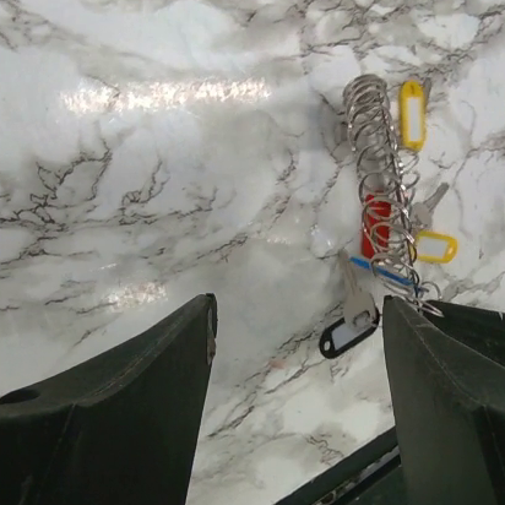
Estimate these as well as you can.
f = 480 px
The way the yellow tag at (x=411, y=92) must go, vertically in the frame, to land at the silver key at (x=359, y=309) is down.
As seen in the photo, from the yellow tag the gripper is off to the left.
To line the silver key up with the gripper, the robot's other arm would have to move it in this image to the left.
